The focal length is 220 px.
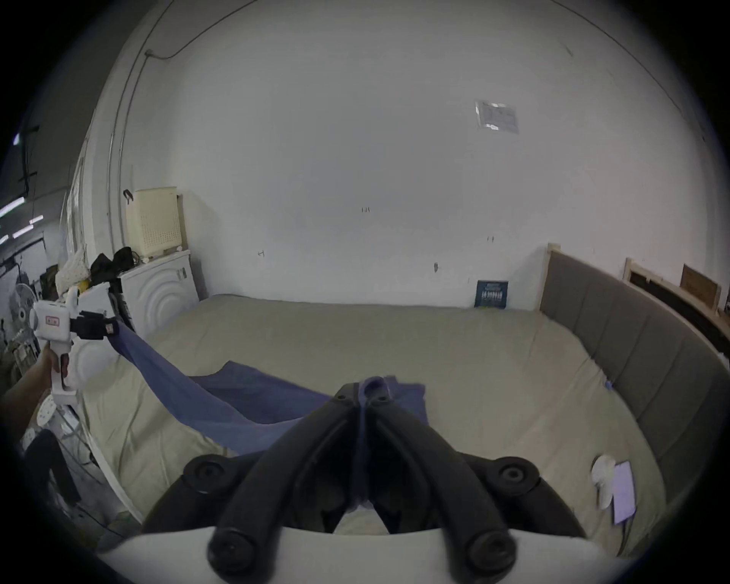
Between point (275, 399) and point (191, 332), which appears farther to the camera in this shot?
point (191, 332)

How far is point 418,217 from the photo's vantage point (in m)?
0.95

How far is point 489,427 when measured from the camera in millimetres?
371

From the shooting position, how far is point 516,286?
0.96 m

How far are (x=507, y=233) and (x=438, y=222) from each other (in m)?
0.36

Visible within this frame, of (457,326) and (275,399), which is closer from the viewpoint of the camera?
(275,399)

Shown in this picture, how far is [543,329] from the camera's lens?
677 millimetres

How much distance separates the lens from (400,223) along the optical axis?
3.212 ft

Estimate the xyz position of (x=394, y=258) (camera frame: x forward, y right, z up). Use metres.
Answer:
(1.044, 0.146, 0.168)

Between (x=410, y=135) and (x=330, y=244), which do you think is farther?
(x=330, y=244)

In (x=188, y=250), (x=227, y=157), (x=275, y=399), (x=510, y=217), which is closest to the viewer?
(x=275, y=399)

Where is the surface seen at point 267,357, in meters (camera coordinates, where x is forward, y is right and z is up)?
(0.670, -0.334, -0.222)

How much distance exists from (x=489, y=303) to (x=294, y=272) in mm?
1074

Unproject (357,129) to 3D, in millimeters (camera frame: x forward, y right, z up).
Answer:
(846, -36, 782)

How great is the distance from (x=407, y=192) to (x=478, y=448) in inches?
38.68

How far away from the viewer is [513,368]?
20.82 inches

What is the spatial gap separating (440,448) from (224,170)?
155.4 cm

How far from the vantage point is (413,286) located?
3.527ft

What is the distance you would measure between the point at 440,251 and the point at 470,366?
58.8 centimetres

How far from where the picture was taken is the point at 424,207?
0.93 metres

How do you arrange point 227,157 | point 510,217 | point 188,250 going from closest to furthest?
1. point 510,217
2. point 227,157
3. point 188,250

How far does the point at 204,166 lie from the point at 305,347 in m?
1.40

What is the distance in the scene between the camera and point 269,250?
3.790ft
